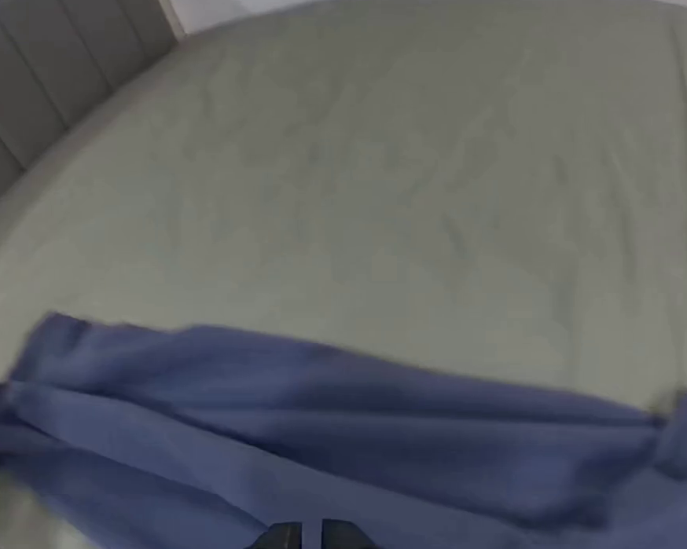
For this image, determine the depth of the surface at (501,341).
1. 254 millimetres
2. 548 millimetres
1
Can you estimate how far the surface at (501,341) is from the surface at (134,228)?
1. 208 millimetres
2. 376 millimetres
3. 678 millimetres
2
Is the surface at (381,298) nearer to the point the photo was taken from than the surface at (225,37)?
1. Yes
2. No
1
If I'm looking through this camera, how far away is the surface at (346,407)?
1. 391 millimetres
2. 241 millimetres
2
More than 700 millimetres between the camera and the surface at (599,153)?
1. Yes
2. No
2
Along the optical axis, what's the offset from the surface at (611,186) to the surface at (134,228)?
1. 207 millimetres
2. 374 millimetres
3. 676 millimetres
4. 115 millimetres
4
How far do you reckon the surface at (346,407) is from the surface at (381,298)?
1. 179 millimetres
2. 84 millimetres
2
